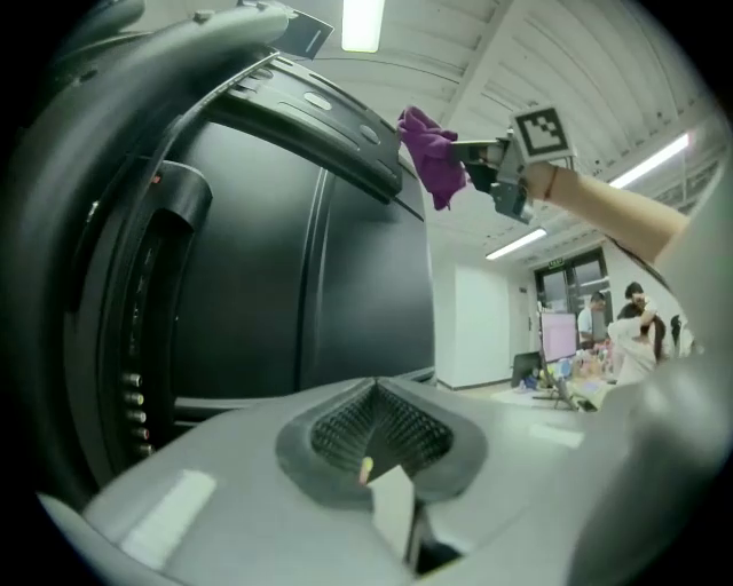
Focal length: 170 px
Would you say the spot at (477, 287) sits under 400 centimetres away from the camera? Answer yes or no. yes
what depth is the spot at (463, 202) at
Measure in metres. 2.065 metres
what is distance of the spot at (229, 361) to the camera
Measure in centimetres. 11.8 centimetres
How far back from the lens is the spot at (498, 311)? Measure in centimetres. 314.3 centimetres
